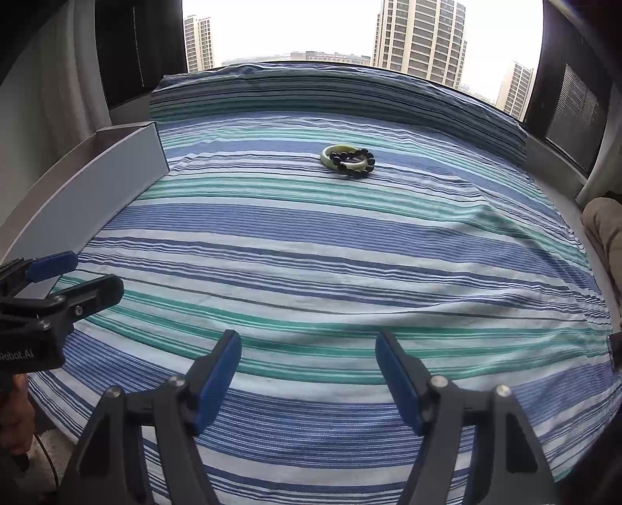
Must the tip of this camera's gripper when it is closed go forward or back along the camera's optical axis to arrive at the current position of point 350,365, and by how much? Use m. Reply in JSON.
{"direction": "forward", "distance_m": 0.039}

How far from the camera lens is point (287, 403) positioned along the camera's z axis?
0.493 feet

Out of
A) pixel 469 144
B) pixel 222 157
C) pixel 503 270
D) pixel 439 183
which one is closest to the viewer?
pixel 503 270

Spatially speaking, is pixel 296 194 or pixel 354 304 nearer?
pixel 354 304

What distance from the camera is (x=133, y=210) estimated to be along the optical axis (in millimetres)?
284

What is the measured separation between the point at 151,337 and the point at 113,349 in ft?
0.16

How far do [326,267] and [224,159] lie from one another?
276 mm

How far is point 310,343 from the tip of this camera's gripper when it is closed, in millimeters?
55

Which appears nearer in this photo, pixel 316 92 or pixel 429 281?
pixel 429 281

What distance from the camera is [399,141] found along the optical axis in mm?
425

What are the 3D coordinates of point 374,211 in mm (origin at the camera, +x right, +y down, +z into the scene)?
(82, -68, 278)

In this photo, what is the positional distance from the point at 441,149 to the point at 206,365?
1.895 ft

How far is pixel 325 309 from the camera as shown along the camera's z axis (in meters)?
0.20

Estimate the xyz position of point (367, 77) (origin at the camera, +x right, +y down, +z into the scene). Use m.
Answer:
(0.154, -0.488, 0.451)

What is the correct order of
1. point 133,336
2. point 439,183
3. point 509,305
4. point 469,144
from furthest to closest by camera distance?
point 469,144, point 439,183, point 509,305, point 133,336

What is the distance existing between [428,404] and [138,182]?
42.6 centimetres

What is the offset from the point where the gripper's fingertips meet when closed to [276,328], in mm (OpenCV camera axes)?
(-26, 12, 56)

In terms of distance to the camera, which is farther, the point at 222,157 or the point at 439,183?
the point at 222,157

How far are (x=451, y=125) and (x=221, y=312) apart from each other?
2.297 feet

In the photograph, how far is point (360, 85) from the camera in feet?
1.54

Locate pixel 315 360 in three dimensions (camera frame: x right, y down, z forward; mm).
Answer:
(6, 70, 172)

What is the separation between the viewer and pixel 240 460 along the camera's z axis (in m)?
0.12

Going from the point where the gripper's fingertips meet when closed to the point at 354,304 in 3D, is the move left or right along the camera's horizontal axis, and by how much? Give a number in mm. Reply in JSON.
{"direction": "right", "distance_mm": 40}

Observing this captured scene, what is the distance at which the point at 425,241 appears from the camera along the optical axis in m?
0.25

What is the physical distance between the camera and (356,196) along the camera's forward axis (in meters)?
0.30

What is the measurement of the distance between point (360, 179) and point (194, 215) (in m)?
0.23

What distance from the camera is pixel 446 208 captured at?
292 millimetres
